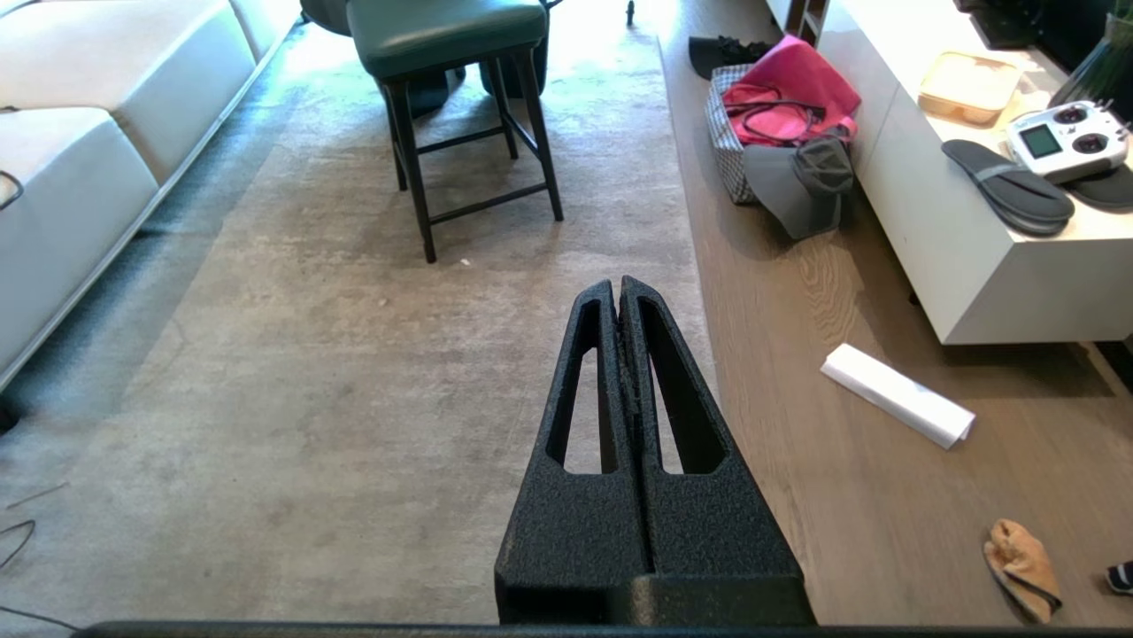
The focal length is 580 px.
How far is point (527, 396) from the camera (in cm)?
131.0
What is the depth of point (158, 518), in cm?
117.1
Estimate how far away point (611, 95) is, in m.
2.13
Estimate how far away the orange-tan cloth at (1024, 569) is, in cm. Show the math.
Physical span ≈ 9.4 cm
Edges: (1002, 588), (1046, 552)
Span in pixels = √((1046 - 1002)² + (588 - 552)²) = 57 px
Distance from the camera = focal length × physical span / span in pixels = 580 × 9.4 / 57 = 95.6 cm
